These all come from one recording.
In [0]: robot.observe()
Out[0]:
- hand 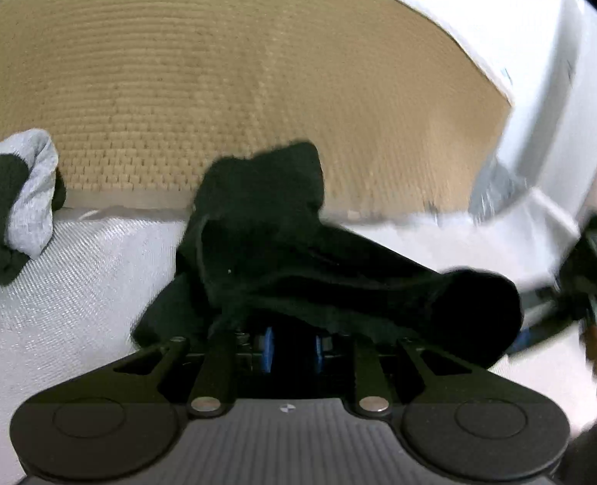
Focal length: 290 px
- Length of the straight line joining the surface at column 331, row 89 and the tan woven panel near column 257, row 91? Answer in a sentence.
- It's about 9.7 cm.
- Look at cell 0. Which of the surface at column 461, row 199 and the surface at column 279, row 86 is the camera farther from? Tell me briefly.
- The surface at column 461, row 199.
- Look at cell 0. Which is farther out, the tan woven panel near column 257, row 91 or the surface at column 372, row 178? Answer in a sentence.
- I think the surface at column 372, row 178.
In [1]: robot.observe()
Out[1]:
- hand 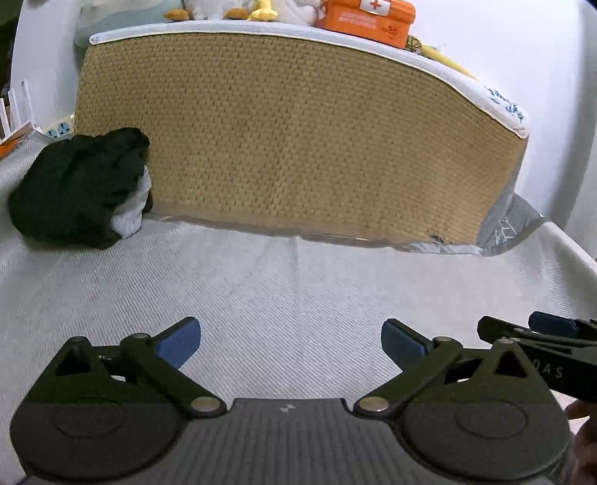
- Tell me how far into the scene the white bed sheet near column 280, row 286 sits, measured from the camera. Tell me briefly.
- Maybe 41.7 cm.
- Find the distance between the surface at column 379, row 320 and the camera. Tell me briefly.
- 39.0 cm.
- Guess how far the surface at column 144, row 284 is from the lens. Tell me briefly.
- 36.1 cm from the camera.
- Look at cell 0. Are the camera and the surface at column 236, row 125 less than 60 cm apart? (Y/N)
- Y.
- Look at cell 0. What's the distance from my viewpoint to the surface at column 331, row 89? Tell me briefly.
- Looks like 32.4 cm.
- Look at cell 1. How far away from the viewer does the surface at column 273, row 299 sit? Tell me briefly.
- About 39.3 cm.
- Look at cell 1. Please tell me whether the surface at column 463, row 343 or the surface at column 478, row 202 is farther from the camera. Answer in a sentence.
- The surface at column 478, row 202 is farther.
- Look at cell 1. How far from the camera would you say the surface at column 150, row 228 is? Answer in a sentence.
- That's 47.7 cm.
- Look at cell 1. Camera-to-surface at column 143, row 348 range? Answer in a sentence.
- Its depth is about 8.0 cm.
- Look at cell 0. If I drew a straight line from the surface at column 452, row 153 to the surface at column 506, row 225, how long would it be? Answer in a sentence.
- My estimate is 26.5 cm.
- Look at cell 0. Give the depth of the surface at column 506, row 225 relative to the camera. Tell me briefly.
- Roughly 56.5 cm from the viewpoint.
